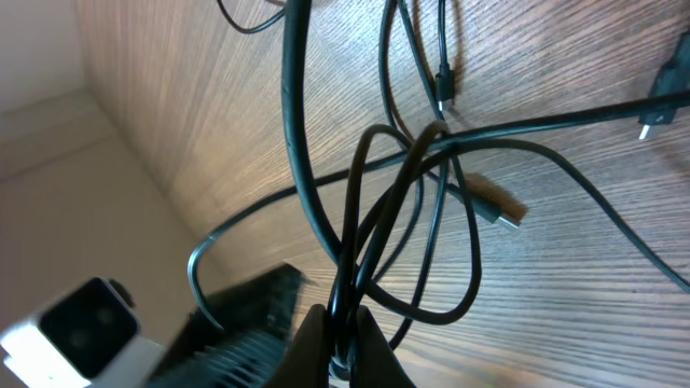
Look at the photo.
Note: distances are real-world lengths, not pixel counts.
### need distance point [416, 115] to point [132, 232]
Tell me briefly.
About 70.4 centimeters, straight-line.

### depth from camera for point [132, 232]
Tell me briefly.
72.1 centimeters.

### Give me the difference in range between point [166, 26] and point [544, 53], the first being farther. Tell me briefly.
About 21.4 centimeters.

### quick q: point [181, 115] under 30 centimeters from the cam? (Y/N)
N

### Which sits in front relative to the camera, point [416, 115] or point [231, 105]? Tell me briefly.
Should be point [416, 115].

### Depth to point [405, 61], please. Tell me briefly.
It's roughly 21.1 centimeters from the lens.

